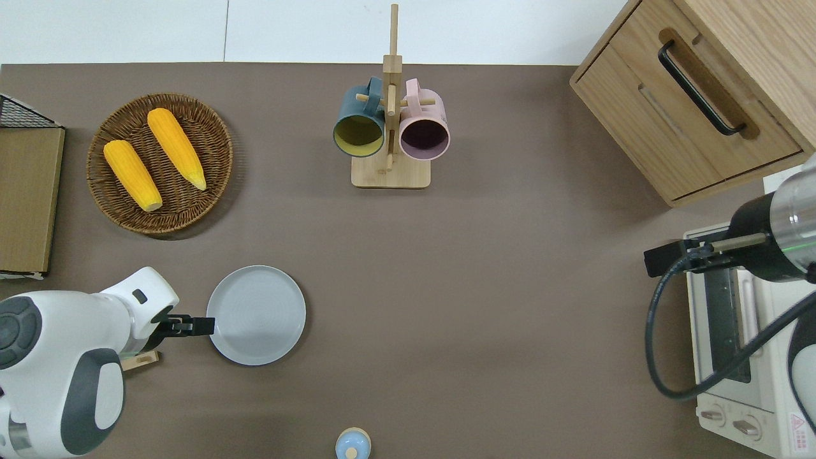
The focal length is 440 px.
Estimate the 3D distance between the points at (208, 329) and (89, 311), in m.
0.232
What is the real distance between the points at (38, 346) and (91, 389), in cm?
7.0
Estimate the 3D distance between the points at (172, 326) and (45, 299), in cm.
22.4
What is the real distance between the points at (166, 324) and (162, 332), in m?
0.012
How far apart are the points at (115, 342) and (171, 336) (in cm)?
15.1
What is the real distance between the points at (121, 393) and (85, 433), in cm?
5.6
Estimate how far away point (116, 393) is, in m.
0.498
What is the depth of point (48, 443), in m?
0.436
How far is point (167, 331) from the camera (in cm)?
64.6
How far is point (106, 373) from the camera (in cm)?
48.5
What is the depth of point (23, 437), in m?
0.433
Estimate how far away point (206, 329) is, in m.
0.706
